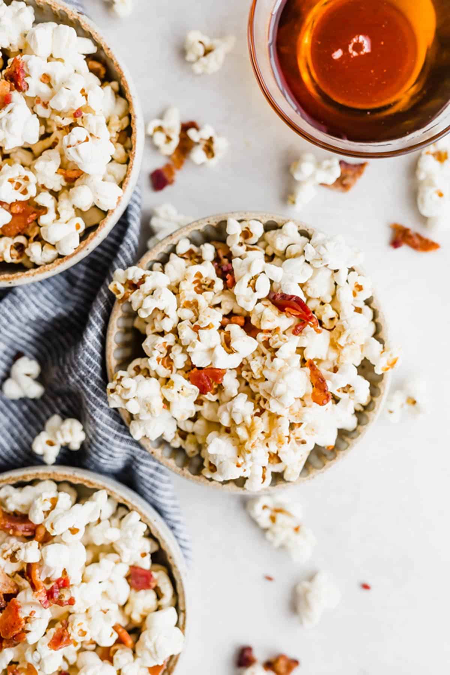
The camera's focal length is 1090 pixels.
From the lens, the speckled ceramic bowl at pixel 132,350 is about 490 mm away.
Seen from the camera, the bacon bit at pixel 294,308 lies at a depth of 456 mm.
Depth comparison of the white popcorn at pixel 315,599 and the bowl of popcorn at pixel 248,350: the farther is the white popcorn.
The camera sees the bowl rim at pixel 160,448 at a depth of 485 mm.
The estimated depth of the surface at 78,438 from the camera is 514 mm.
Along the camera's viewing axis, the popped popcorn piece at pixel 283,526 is 539 mm out.
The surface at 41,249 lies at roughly 469 mm from the camera.
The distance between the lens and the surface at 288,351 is 450 mm.
